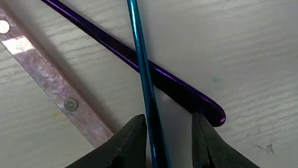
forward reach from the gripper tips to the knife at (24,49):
27mm
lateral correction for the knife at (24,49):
left
